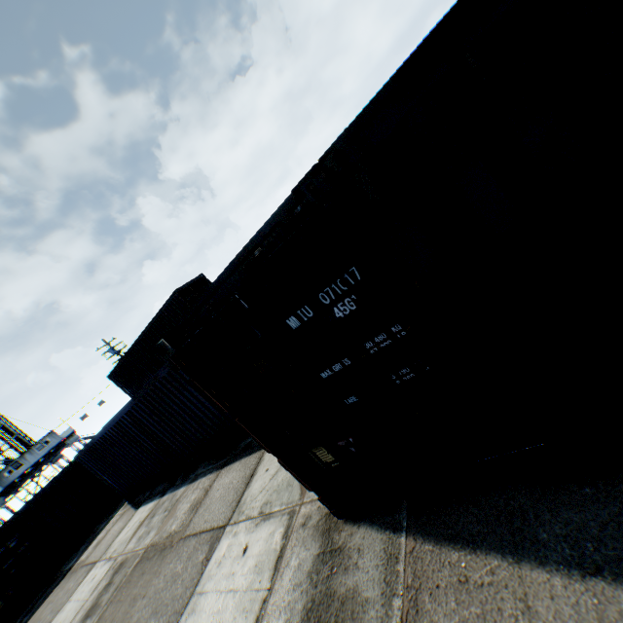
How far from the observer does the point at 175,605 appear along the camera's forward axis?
4.96 meters

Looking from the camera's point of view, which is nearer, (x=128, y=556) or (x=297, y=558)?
(x=297, y=558)

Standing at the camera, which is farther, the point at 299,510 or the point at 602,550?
the point at 299,510

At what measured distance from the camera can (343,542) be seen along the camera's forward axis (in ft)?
11.6

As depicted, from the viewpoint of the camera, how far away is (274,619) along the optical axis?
3.39 metres

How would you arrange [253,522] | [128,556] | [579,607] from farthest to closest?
[128,556] > [253,522] > [579,607]

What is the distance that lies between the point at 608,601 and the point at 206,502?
7.37m

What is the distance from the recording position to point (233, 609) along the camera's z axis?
3.97 meters

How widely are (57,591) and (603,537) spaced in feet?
52.7

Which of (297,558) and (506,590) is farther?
(297,558)

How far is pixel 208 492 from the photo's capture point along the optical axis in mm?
7660

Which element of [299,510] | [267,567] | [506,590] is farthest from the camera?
[299,510]

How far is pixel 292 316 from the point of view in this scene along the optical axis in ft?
8.77

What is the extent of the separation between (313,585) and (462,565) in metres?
1.74

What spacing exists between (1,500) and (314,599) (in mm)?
50978

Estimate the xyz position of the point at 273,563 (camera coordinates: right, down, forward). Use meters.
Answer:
(-0.51, 3.31, 4.09)

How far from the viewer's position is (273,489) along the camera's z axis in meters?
5.54

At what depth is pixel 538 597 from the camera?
2037mm

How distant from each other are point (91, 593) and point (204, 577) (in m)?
6.15

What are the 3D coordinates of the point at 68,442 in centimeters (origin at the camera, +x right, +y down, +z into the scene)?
(-3267, 1761, 4191)

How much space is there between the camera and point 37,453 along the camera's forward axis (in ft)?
126

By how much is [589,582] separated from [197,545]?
6306 mm

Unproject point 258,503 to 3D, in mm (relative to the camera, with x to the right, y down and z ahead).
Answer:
(-940, 3407, 5520)
